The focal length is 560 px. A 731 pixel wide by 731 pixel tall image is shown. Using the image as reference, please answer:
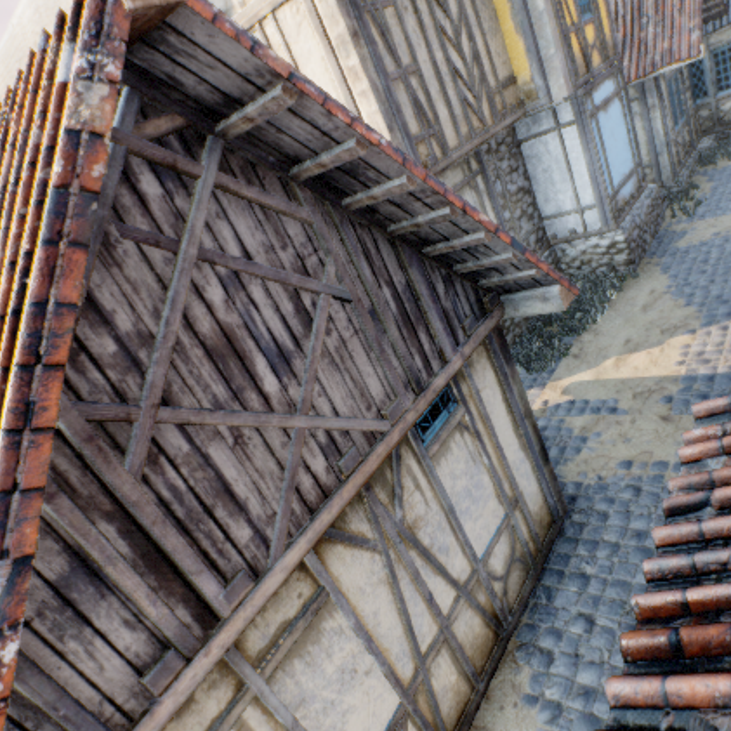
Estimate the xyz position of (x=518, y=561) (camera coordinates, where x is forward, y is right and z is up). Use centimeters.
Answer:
(592, 172, -220)

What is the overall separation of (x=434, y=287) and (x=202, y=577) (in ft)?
9.52

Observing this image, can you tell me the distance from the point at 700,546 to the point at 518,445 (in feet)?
13.1

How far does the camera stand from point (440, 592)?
4.89 meters

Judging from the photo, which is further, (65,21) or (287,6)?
(287,6)

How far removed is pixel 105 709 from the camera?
104 inches

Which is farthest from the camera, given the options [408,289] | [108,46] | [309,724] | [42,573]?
[408,289]

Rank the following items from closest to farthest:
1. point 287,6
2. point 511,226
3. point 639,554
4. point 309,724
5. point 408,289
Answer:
point 309,724 → point 408,289 → point 639,554 → point 287,6 → point 511,226

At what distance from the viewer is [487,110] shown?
1037 cm

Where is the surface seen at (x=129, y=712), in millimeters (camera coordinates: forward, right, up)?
(2708, -1137, -1695)

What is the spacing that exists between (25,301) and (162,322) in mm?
843

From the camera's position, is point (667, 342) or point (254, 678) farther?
point (667, 342)

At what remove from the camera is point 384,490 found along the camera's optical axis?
4.48 meters

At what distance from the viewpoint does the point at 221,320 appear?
3.27 m

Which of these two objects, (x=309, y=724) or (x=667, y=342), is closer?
(x=309, y=724)

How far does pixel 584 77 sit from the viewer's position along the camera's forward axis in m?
11.5

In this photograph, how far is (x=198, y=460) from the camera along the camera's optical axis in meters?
3.09

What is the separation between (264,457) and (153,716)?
4.63 ft

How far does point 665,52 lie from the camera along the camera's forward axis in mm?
13823

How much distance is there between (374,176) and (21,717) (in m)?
3.33

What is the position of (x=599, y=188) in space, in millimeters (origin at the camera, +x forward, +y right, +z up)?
(11940, 5134, 3822)

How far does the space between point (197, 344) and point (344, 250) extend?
1.35 m

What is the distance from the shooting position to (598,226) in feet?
40.6
